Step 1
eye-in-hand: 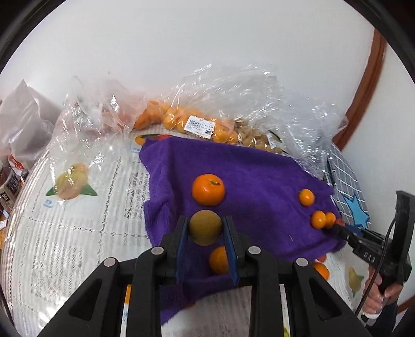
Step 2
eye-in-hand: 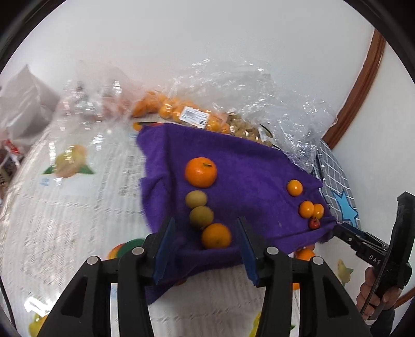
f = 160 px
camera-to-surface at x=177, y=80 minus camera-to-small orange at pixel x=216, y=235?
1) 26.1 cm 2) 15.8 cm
2)
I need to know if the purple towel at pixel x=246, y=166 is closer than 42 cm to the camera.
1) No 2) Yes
2)
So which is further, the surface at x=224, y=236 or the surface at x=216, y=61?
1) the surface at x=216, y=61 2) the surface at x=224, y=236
1)
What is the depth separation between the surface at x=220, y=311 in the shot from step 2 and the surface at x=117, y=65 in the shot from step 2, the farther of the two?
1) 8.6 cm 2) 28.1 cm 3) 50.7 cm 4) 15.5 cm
4)
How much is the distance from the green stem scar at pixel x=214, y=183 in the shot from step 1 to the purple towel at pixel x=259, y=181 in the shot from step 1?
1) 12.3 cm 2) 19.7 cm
1)
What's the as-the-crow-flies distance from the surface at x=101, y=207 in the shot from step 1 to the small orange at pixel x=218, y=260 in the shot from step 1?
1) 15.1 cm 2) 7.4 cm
1)
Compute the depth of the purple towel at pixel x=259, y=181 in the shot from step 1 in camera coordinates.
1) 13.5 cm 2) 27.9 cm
2)
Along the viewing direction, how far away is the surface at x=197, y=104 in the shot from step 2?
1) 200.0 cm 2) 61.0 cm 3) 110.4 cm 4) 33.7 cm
4)
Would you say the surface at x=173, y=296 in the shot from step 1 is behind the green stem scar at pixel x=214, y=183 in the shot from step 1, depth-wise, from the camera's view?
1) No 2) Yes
1)
